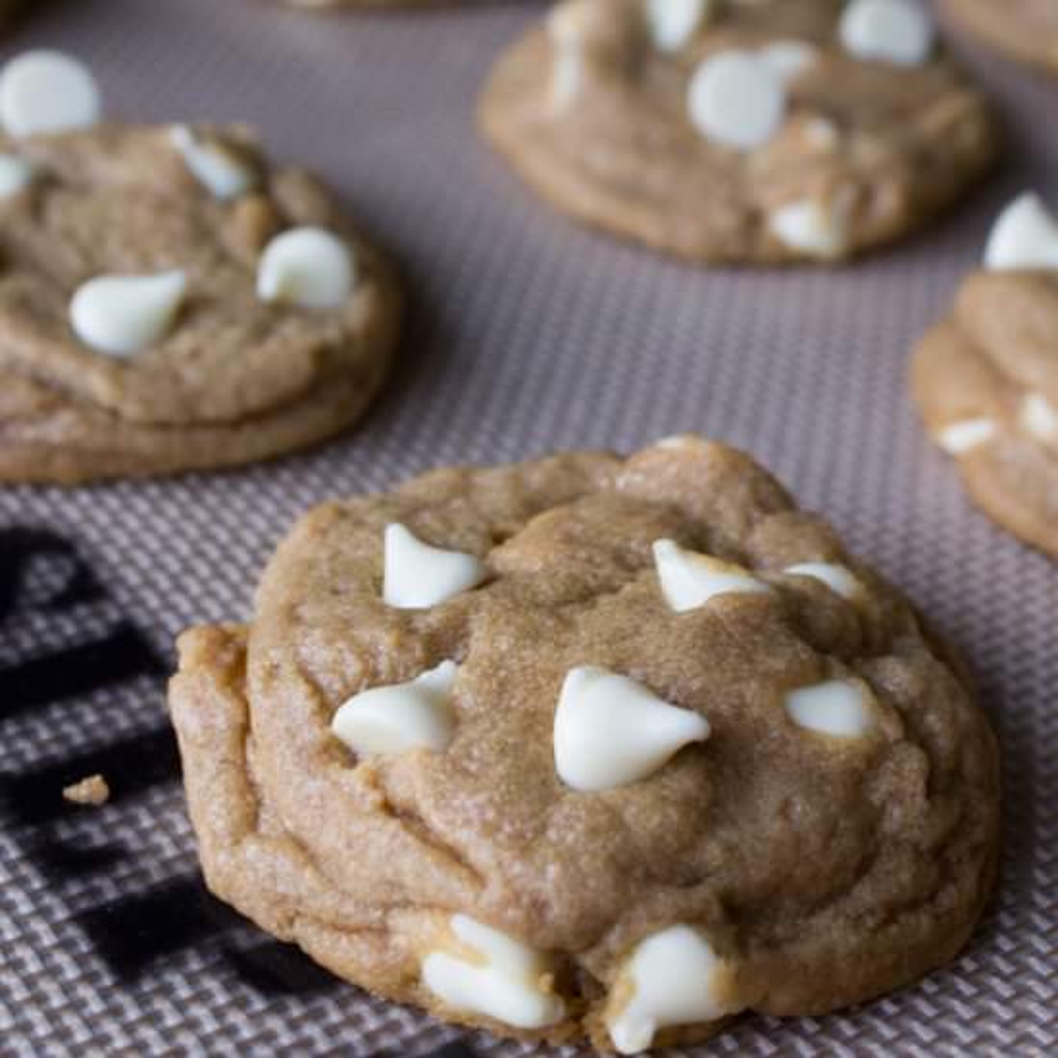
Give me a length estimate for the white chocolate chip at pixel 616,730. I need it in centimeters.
About 1.1 centimetres
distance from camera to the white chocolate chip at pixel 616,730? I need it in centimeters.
About 19.9 centimetres
